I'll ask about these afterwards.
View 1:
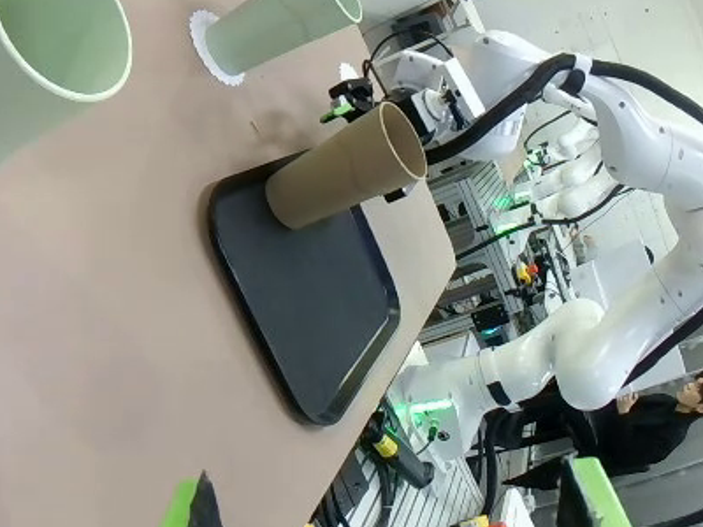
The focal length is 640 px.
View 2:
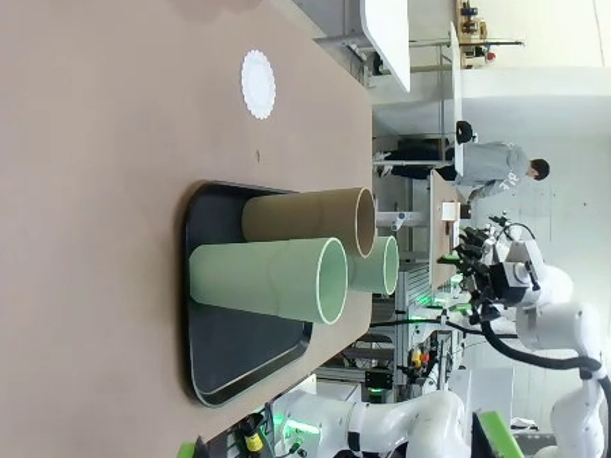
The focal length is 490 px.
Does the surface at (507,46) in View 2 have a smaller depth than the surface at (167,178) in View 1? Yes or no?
No
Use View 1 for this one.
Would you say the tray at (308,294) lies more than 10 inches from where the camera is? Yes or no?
Yes
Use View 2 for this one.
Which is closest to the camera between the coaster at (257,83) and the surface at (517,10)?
The coaster at (257,83)
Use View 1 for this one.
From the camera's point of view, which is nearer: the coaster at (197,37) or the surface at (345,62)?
The coaster at (197,37)
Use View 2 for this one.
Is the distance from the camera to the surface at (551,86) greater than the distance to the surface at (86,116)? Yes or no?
Yes
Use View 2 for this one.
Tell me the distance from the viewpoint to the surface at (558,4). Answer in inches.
Around 138.4 inches
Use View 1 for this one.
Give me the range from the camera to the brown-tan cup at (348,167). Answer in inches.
Around 24.2 inches
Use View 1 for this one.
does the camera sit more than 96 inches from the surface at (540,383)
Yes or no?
No
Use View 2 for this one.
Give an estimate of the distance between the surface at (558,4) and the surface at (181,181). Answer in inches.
Around 165.8 inches
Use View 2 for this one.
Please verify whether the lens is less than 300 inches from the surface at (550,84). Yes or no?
Yes
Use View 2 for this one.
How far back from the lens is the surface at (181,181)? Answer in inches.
Around 19.7 inches
